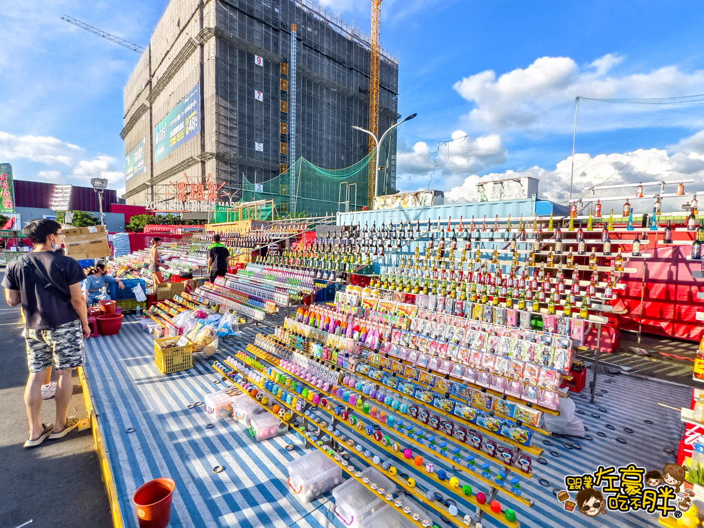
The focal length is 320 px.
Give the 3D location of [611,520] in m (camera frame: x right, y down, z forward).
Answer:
(2.06, 2.04, 2.58)

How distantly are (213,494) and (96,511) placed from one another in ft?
3.00

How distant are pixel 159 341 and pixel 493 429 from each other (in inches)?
204

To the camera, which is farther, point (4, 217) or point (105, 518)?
point (4, 217)

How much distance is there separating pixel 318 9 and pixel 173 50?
19599mm

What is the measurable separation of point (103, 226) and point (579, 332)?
31.8ft

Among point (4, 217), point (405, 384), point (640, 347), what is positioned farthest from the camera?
point (4, 217)

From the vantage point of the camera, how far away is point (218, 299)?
721 centimetres

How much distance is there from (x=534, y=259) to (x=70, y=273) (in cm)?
617

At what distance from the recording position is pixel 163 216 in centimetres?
3191

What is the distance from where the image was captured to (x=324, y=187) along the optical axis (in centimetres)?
3675

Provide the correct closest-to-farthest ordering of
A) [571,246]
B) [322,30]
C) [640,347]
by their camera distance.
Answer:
[571,246] < [640,347] < [322,30]

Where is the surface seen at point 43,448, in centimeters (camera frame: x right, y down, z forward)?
(-323, 193, 339)

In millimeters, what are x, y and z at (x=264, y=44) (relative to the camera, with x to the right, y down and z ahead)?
(-10011, -25077, 36906)

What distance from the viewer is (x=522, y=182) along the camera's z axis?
654cm

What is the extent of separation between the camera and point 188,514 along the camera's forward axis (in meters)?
2.58

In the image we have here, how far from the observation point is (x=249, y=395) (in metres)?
3.99

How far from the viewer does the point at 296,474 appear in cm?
276

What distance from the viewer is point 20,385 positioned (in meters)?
4.75

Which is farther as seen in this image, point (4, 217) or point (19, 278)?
point (4, 217)

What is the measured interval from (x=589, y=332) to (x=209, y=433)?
685cm

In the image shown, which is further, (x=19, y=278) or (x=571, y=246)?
(x=571, y=246)

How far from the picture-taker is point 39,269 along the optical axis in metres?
3.32
